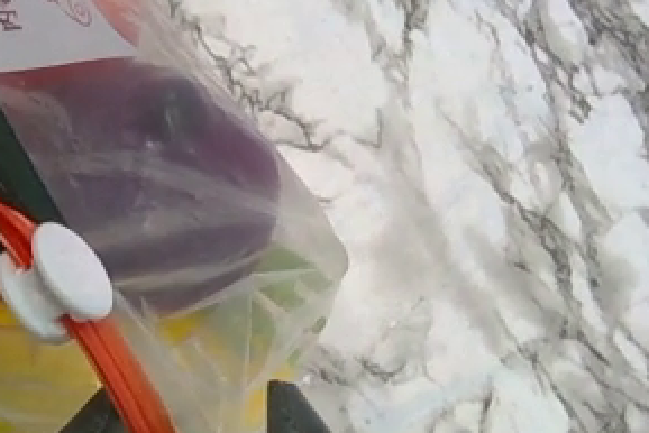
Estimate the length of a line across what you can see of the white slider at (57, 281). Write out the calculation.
Actual span ~ 1.5 cm
Edges: (14, 314), (95, 254)
Span in pixels = sqrt((95 - 14)**2 + (314 - 254)**2) = 101 px
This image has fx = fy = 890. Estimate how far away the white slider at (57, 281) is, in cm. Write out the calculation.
Distance from the camera = focal length * actual span / span in pixels = 890 * 1.5 / 101 = 13.2 cm
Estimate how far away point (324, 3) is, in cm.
39.8
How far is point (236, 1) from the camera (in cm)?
39.0
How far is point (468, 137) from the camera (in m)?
0.400
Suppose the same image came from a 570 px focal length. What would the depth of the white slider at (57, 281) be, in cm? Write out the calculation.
Distance from the camera = focal length * actual span / span in pixels = 570 * 1.5 / 101 = 8.5 cm
